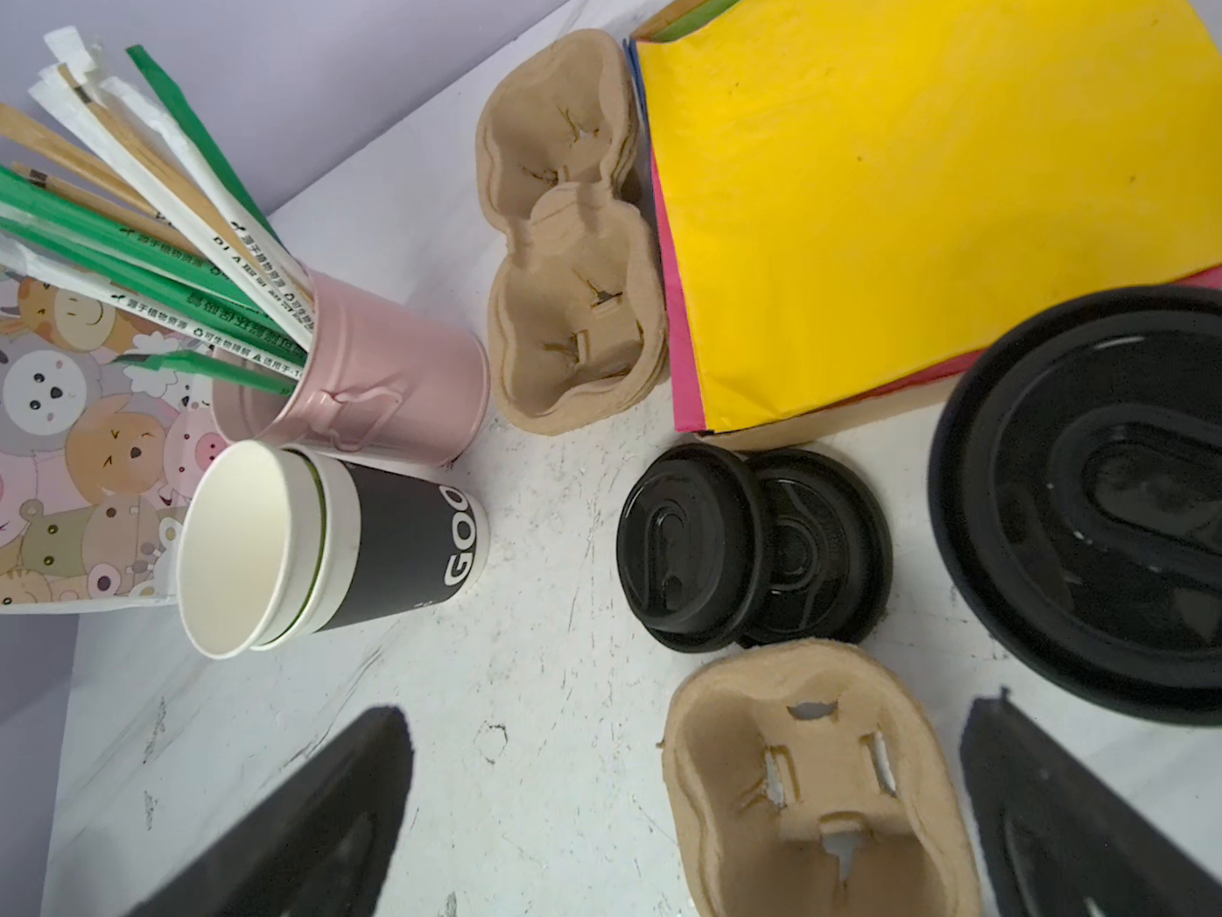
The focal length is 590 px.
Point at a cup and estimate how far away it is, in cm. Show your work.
Position in the image: (319, 541)
Edges: (311, 451), (344, 625)
Size in pixels = √((344 - 311)² + (625 - 451)²) = 177 px
Real size ≈ 7.8 cm
Distance = focal length · real size / size in pixels = 590 · 7.8 / 177 = 26.0 cm
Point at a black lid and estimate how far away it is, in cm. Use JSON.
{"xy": [1189, 505], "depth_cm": 11.9}
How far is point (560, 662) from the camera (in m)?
0.321
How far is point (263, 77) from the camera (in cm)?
47.0
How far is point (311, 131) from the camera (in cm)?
52.5
